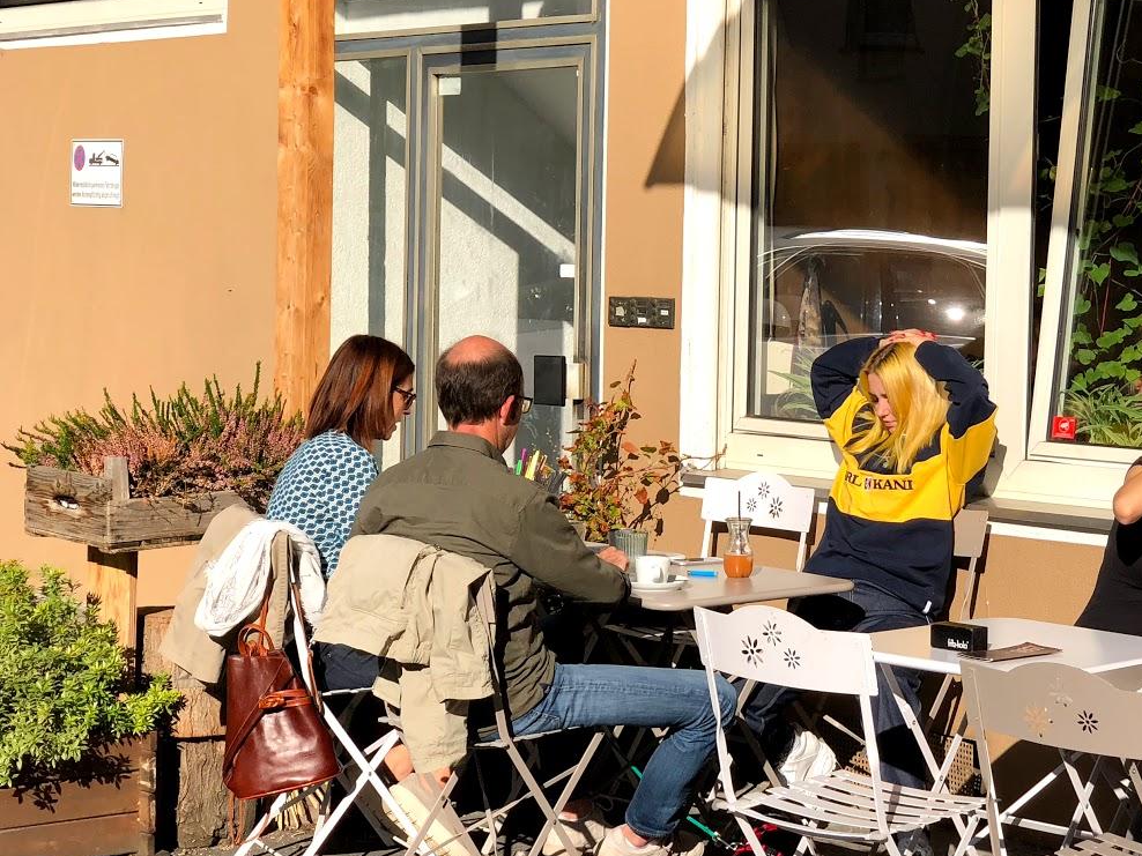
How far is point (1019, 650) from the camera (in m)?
4.422
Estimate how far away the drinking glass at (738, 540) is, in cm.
557.8
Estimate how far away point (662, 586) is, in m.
5.301
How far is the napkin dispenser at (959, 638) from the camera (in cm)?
446.9
